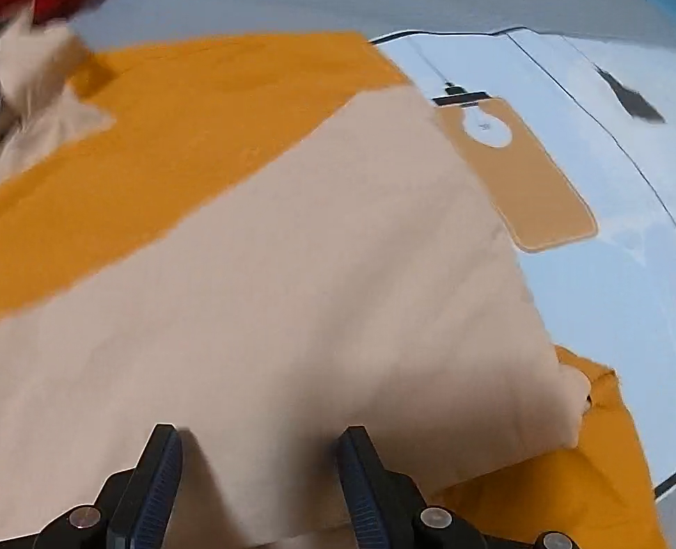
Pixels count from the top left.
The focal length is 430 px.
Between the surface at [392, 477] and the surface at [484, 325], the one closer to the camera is the surface at [392, 477].
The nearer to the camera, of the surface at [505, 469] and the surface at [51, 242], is the surface at [505, 469].
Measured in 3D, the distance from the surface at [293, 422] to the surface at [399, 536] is 6.1cm.
